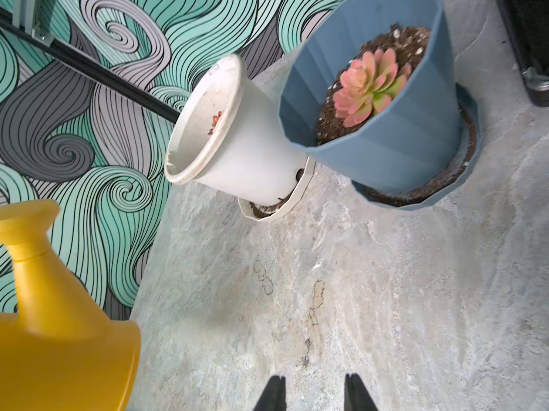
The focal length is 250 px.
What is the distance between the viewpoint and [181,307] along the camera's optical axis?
20.25 inches

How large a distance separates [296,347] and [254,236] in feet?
0.509

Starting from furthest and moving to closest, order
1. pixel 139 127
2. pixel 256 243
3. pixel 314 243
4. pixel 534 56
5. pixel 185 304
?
pixel 139 127 → pixel 185 304 → pixel 256 243 → pixel 314 243 → pixel 534 56

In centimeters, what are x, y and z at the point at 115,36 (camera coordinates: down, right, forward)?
(-36.3, -35.7, 61.9)

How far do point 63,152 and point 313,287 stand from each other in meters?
0.683

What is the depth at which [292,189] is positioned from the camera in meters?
0.348

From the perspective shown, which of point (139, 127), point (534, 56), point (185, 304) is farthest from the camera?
point (139, 127)

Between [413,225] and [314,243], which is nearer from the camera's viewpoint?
[413,225]

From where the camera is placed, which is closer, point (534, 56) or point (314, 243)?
point (534, 56)

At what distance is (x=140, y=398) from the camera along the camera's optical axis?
560 mm

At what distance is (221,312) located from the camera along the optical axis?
1.355 feet

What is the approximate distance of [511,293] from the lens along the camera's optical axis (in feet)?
0.511

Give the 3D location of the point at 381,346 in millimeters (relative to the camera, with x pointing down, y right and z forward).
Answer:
(120, 99, 218)

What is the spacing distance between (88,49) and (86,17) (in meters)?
0.094

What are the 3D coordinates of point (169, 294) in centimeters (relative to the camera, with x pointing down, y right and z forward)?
(17.4, -21.4, 56.9)

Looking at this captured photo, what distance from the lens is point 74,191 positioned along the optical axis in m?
0.663

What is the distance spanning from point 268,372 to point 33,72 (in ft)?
2.550

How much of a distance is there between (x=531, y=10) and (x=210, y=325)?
51.9 centimetres

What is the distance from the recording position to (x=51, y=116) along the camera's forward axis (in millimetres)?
654

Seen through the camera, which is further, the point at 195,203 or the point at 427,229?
the point at 195,203

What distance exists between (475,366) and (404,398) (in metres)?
0.064

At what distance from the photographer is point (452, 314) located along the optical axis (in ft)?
0.593

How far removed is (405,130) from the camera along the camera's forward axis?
150 mm
